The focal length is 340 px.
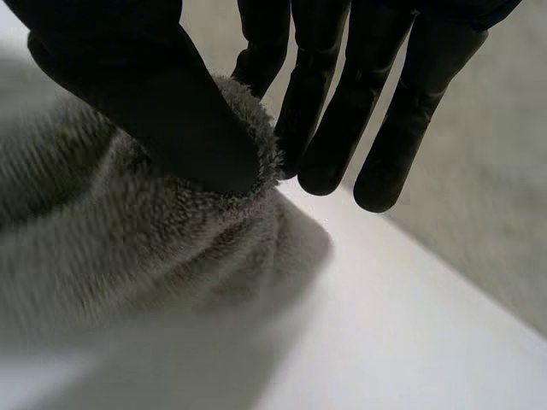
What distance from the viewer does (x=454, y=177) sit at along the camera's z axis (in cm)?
56.0

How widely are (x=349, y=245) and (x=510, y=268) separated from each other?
32.7cm

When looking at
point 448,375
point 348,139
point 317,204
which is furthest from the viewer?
point 317,204

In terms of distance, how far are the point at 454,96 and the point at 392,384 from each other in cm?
47.9

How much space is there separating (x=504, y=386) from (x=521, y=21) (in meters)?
0.491

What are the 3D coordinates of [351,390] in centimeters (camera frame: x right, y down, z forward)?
(5.1, 11.9, 21.0)

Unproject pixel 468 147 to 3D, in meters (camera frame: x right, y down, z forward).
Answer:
(0.323, -0.089, 0.544)

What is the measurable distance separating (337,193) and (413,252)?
155mm

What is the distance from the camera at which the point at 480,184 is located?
0.545 metres

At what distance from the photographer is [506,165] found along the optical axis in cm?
52.5

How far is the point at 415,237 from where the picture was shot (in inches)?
23.67

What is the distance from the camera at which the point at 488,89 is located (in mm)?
519

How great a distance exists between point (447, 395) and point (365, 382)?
0.086 meters

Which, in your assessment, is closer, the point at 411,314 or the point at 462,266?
the point at 411,314

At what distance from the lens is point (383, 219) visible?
602 mm

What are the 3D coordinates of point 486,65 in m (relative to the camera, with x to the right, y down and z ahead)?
(0.334, -0.211, 0.514)

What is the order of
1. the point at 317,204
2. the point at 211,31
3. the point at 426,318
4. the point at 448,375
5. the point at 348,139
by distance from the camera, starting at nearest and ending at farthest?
the point at 348,139
the point at 448,375
the point at 426,318
the point at 317,204
the point at 211,31

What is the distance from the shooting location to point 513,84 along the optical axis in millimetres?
504

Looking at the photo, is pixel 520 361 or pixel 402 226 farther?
pixel 402 226

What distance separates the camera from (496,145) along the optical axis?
52.7 cm

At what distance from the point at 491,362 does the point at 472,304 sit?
0.145 m

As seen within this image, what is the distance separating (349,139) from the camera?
0.428 ft

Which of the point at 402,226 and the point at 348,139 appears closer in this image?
the point at 348,139
